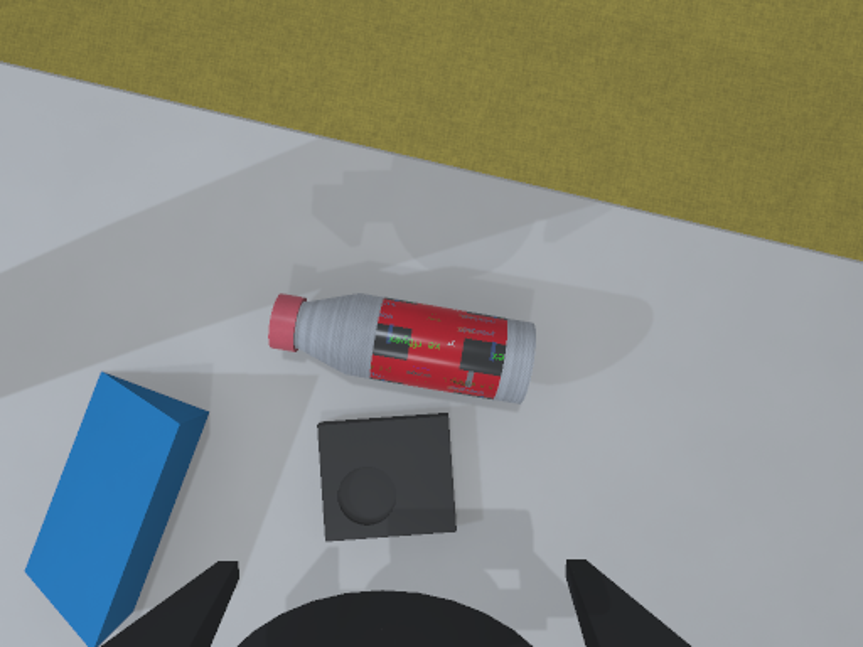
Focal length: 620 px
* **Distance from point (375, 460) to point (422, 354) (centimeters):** 7.5
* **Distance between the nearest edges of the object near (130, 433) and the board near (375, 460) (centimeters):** 6.3
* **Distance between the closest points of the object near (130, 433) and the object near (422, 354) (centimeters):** 5.5
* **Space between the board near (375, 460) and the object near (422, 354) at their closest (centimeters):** 1.6
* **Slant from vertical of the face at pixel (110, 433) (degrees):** 57
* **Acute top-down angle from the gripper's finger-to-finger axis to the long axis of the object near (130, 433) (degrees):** 69
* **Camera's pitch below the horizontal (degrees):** 89
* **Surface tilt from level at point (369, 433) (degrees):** 0
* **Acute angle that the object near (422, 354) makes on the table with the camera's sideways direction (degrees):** 10
